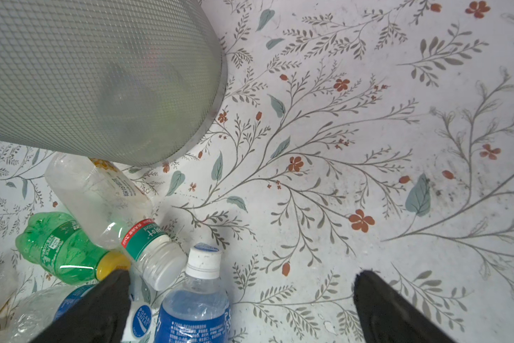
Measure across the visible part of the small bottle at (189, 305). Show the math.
Real size ≈ 5.8 cm
Opposite edges: (162, 302), (229, 311)
Size in the image = √((229 − 162)² + (311 − 302)²) = 68 px
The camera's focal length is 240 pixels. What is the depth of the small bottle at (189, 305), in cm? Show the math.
Distance = focal length × real size ÷ size in the image = 240 × 5.8 ÷ 68 = 20.5 cm
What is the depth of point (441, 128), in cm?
20.3
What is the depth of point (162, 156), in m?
0.284
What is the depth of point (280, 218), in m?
0.236
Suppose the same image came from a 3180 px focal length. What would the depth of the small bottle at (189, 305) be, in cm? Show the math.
Distance = focal length × real size ÷ size in the image = 3180 × 5.8 ÷ 68 = 271.2 cm
